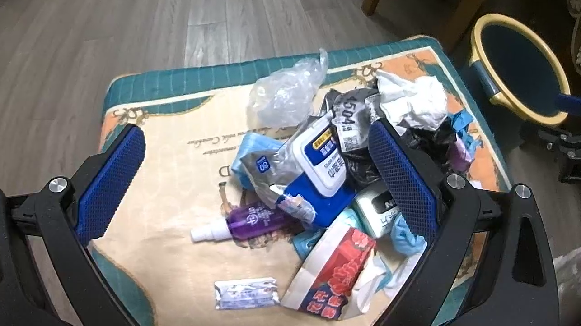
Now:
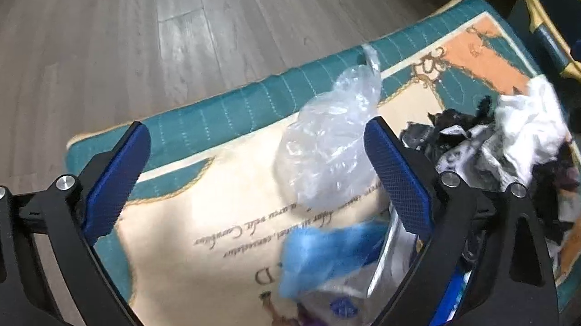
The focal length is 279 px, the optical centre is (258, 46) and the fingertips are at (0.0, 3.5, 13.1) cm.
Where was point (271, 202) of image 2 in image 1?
[241, 126]
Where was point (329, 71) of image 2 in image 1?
[296, 61]
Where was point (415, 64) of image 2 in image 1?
[357, 69]
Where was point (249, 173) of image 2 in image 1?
[232, 108]
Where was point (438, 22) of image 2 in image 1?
[385, 47]
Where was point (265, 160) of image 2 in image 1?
[244, 102]
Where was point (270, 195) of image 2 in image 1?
[241, 122]
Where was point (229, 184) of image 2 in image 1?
[218, 112]
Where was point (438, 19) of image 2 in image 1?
[386, 45]
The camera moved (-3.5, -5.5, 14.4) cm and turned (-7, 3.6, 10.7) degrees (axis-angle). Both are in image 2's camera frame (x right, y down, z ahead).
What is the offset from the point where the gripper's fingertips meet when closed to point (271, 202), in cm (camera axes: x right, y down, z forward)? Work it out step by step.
Match in image 1: (241, 126)
Lens distortion: too large to triangulate
Depth by eye ≈ 18.0 cm
Right of the camera ≈ 0.9 cm
Down from the camera ≈ 11.4 cm
Offset = (right, down, depth) - fingertips = (0.9, 11.4, 18.0) - (0.0, 3.5, 13.1) = (0.9, 7.9, 4.9) cm
If I closed now, would that point be between the fingertips? no
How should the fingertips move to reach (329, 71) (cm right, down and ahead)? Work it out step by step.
Match in image 1: (296, 61)
Lens distortion: small
Corrected for the turn = (296, 61) rotated by (7, -3.6, -10.7) degrees = (277, 21)
Shift in x = 277 - 329 = -52 px
Pixels from centre = 277 - 258 = 19 px
Depth = (focal length * move right - pixels from centre * move ahead) / shift = (279 * (-3.5) - 19 * 14.4) / (-52) = (-976.5 - 273.6) / (-52) = -1250.1 / (-52) = 24.0 cm
Right of the camera ≈ 6.3 cm
Down from the camera ≈ 2.1 cm
Offset = (right, down, depth) - fingertips = (6.3, 2.1, 24.0) - (0.0, 3.5, 13.1) = (6.3, -1.4, 10.9) cm
If I closed now, would that point be between the fingertips? no
